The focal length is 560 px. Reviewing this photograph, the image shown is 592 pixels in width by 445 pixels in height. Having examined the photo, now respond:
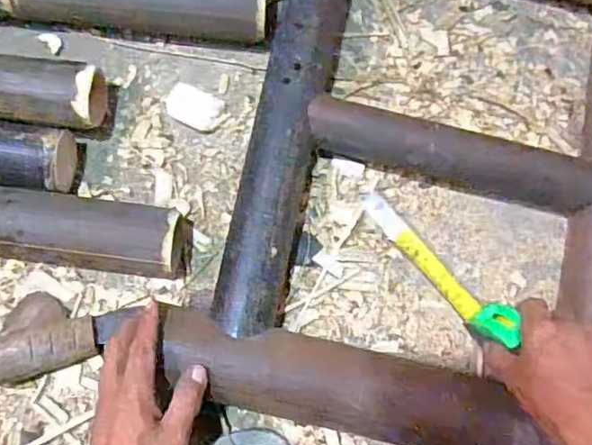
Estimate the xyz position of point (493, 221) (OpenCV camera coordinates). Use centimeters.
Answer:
(21.5, 0.0, 62.8)

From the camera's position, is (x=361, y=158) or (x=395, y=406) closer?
(x=395, y=406)

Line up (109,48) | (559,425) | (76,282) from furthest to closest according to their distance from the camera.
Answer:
(109,48) > (76,282) > (559,425)

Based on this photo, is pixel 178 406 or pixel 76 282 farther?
pixel 76 282

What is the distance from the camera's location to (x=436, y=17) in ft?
2.181

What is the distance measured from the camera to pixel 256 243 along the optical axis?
0.525 meters

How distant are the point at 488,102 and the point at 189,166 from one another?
34.0 centimetres

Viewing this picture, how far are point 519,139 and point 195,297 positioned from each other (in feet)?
1.286

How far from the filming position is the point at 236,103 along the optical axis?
0.632 m

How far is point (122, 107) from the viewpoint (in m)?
0.621

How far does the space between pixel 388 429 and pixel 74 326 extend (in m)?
0.321

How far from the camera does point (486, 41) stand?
66.9 centimetres

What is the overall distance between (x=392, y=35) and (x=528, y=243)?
10.89 inches

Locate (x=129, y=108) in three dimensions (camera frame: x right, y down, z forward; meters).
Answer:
(-0.184, -0.124, 0.622)

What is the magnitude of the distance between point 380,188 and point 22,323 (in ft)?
1.296

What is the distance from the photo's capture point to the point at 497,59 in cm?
66.5

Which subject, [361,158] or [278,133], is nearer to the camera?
[278,133]

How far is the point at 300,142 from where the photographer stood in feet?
1.827

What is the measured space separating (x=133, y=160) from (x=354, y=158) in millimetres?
239

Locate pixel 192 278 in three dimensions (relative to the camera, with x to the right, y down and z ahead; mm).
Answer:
(-110, 60, 587)

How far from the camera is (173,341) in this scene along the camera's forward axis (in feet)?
1.654

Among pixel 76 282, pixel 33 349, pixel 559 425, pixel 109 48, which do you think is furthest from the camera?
pixel 109 48

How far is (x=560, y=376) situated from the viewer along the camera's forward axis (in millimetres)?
437
